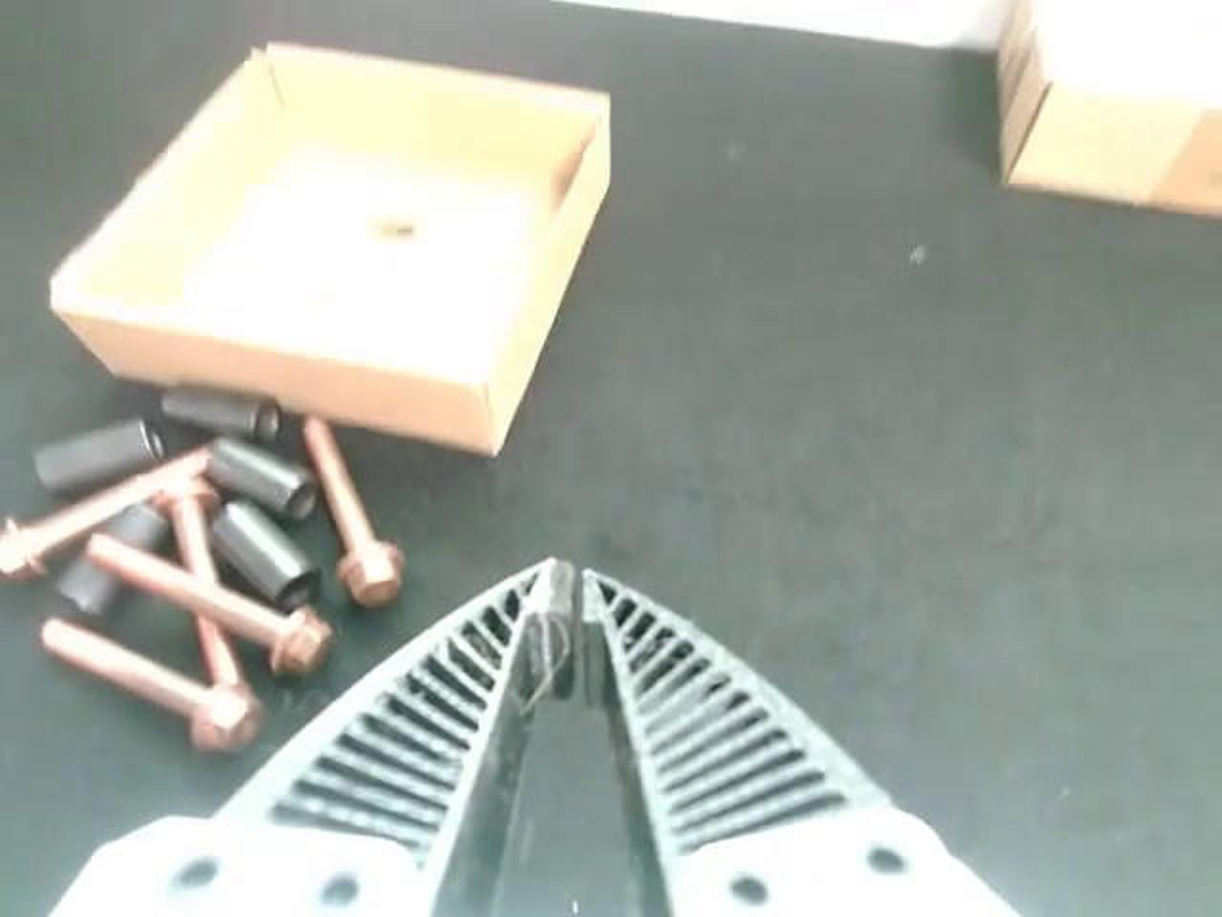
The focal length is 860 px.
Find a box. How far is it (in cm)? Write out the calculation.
Position in the image: (539, 316)
Endpoints: (134, 186), (568, 278)
Span in the image = √((568 - 134)² + (278 - 186)²) = 444 px
Physical span ≈ 16.5 cm
Depth = focal length × physical span / span in the image = 860 × 16.5 / 444 = 32.0 cm
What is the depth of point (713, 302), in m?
0.347
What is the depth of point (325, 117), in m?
0.396
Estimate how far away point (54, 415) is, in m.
0.308
